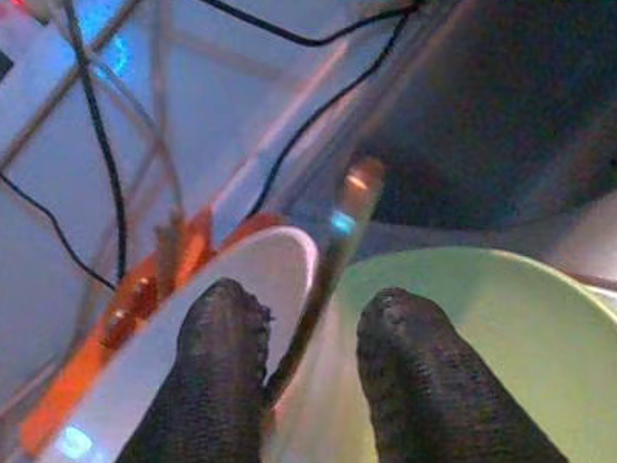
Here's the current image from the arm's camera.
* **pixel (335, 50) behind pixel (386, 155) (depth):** 7.8 cm
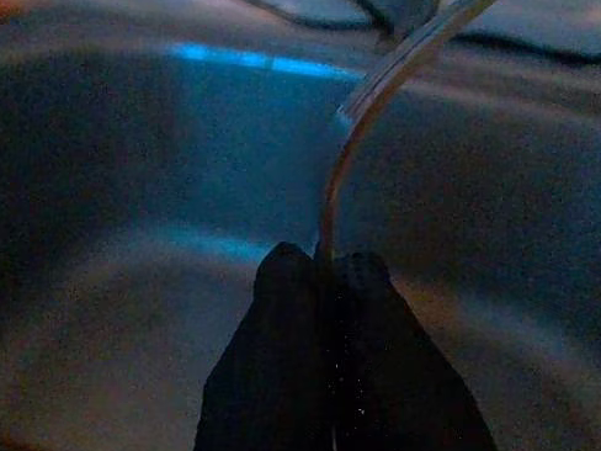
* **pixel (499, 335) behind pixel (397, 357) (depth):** 28.6 cm
